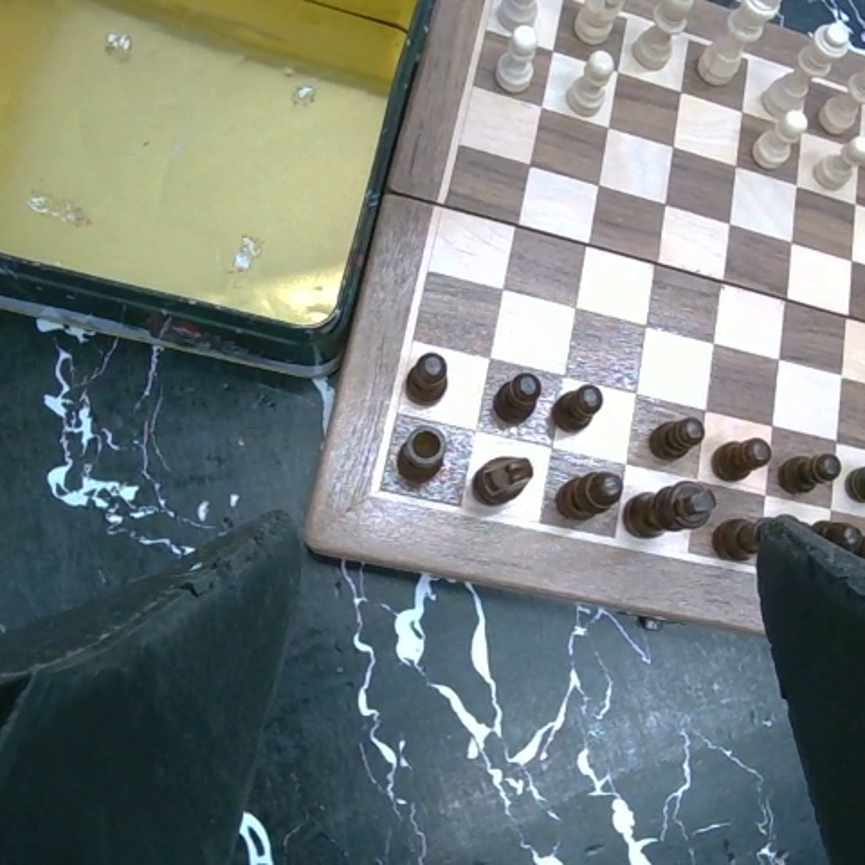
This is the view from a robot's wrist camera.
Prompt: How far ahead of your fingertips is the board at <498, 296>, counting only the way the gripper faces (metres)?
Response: About 0.162 m along the axis.

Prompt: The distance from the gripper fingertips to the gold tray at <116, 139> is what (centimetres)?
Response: 27.3 cm in a straight line.

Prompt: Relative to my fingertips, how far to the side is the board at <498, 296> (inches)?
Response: Estimate: 0.6 in left.

